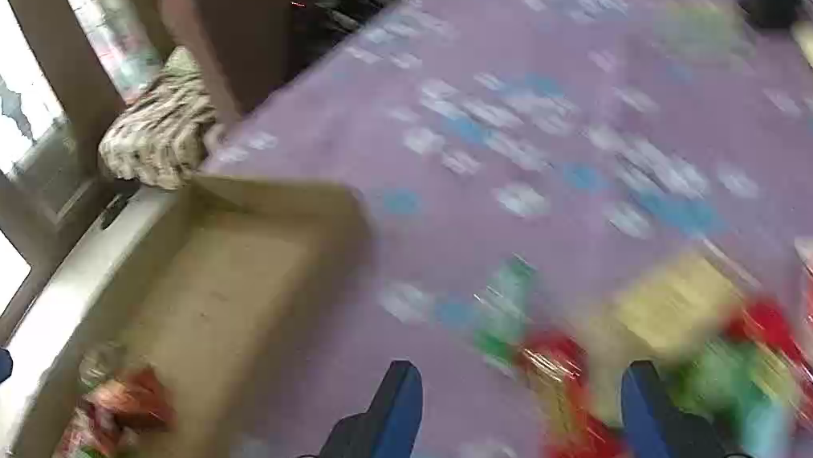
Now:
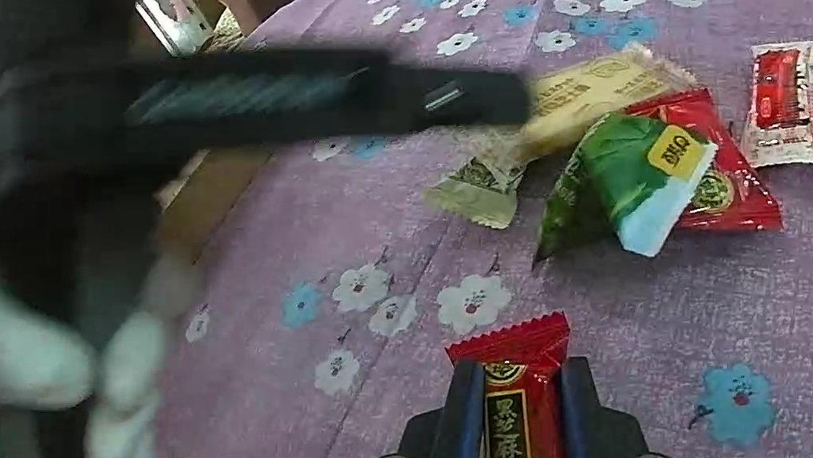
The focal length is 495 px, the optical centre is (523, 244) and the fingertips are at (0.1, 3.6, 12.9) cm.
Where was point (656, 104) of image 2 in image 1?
[744, 319]
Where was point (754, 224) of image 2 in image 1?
out of view
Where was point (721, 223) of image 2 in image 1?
[800, 424]
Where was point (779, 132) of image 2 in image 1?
out of view
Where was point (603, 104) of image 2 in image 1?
[704, 320]
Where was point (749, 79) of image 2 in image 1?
[800, 282]
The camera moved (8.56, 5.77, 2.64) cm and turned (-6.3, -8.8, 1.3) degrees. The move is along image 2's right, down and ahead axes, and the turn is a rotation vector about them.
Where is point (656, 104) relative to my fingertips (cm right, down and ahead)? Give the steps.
Same point in image 1: (744, 319)
Lens distortion: too large to triangulate
Depth by eye ~ 16.6 cm
Right of the camera ~ 4.7 cm
Down from the camera ~ -5.0 cm
From the fingertips = (right, down, depth) - fingertips = (4.7, -5.0, 16.6) - (0.1, 3.6, 12.9) = (4.6, -8.6, 3.7) cm
Between the fingers? no
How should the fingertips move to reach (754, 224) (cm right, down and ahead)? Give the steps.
Same point in image 1: out of view, so can't triangulate
Depth by eye ~ 13.2 cm
Right of the camera ~ 6.7 cm
Down from the camera ~ -0.6 cm
From the fingertips = (right, down, depth) - fingertips = (6.7, -0.6, 13.2) - (0.1, 3.6, 12.9) = (6.6, -4.2, 0.3) cm
Between the fingers? no
